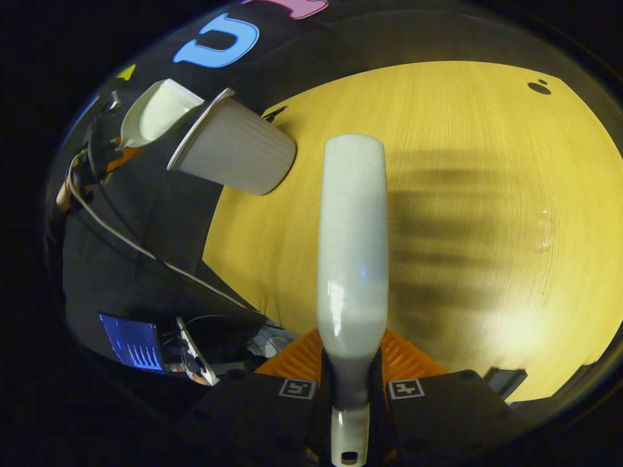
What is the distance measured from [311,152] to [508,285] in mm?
386

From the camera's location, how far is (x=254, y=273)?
0.392 m

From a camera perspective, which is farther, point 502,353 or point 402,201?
point 402,201

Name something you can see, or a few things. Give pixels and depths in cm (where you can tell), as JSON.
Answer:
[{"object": "white ribbed garbage bin", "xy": [233, 152], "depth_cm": 30.8}, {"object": "small white broom", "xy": [353, 246], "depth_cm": 9.3}, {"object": "lit screen", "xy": [129, 343]}, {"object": "dustpan", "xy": [156, 114]}, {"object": "wooden desktop", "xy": [483, 194], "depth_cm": 15.5}]

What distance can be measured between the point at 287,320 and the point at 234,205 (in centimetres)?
37.6

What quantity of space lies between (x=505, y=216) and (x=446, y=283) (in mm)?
99

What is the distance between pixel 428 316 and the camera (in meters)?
0.171

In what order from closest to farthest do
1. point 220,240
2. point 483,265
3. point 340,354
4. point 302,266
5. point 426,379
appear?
point 426,379 → point 340,354 → point 483,265 → point 302,266 → point 220,240

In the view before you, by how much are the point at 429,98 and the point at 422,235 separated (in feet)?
0.846

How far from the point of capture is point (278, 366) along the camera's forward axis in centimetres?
8.3

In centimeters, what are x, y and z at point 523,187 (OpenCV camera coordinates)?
(20.9, -5.8, 12.2)

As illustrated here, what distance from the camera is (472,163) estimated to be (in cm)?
16.8

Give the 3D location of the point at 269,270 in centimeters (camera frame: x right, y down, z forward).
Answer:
(-7.5, 7.2, 35.9)

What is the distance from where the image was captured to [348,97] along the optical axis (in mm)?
352

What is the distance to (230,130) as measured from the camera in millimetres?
280

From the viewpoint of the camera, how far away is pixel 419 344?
16.8cm

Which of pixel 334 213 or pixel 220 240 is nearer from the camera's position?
pixel 334 213

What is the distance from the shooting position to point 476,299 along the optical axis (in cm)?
14.1
